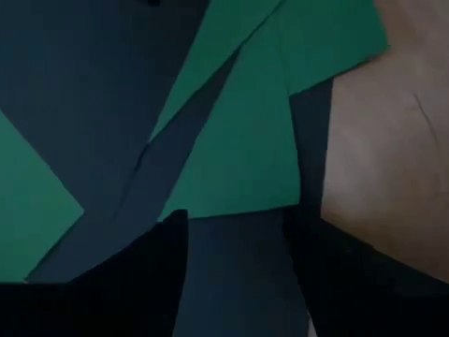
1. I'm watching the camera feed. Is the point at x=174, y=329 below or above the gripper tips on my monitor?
below
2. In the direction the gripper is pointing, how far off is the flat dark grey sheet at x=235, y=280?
0.2 inches
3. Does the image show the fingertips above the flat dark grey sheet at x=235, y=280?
yes
